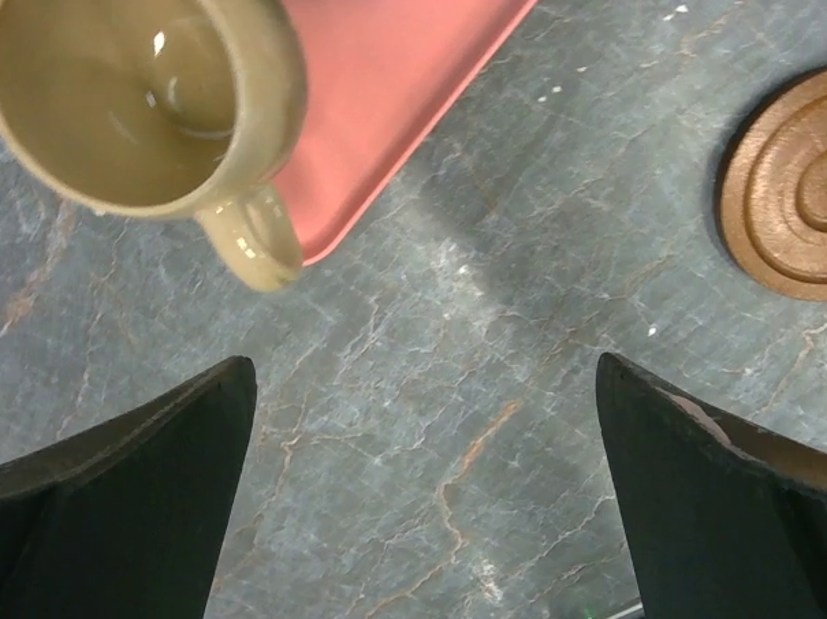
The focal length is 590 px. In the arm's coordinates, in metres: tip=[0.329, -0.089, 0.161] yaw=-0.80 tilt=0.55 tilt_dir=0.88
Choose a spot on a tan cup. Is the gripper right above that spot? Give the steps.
Tan cup: at (144, 86)
Spot straight below the gripper: (445, 229)
Gap right in the image ≈ -0.135 m
Gap up in the image ≈ 0.068 m
Image right, in the arm's axes = (cos(yaw), sin(yaw)) = (cos(-0.80), sin(-0.80)) = (0.697, -0.717)
Image up, in the arm's axes = (-sin(yaw), cos(yaw)) = (0.717, 0.697)
Move = gap right × image right + gap up × image up = -0.135 × (0.697, -0.717) + 0.068 × (0.717, 0.697) = (-0.045, 0.144) m
Target = tip + move = (0.329, -0.089) + (-0.045, 0.144) = (0.284, 0.055) m
Distance to move = √((-0.045)² + 0.144²) = 0.151 m
Lined up (within 0.02 m)? 0.151 ≥ 0.02, so no
